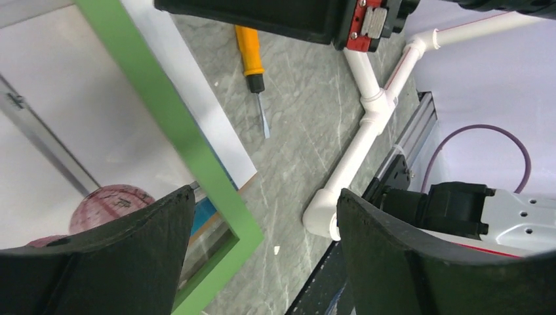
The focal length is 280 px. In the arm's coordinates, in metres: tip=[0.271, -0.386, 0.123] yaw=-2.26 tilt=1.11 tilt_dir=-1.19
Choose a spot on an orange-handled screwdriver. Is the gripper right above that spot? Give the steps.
Orange-handled screwdriver: at (248, 39)
Where the gripper would land: (179, 181)
Offset right in the picture ≈ 0.051 m
Offset up in the picture ≈ 0.125 m
Picture right, in the arm's axes = (cos(yaw), sin(yaw)) = (cos(-2.26), sin(-2.26)) = (-0.636, -0.772)
Picture up, in the arm's axes = (-sin(yaw), cos(yaw)) = (0.772, -0.636)
Move = offset right × picture right + offset up × picture up = 0.051 × (-0.636, -0.772) + 0.125 × (0.772, -0.636) = (0.064, -0.119) m
Target = tip + move = (0.271, -0.386) + (0.064, -0.119) = (0.335, -0.505) m
Distance to move = √(0.064² + (-0.119)²) = 0.135 m
Lined up (within 0.02 m)? 0.135 ≥ 0.02, so no
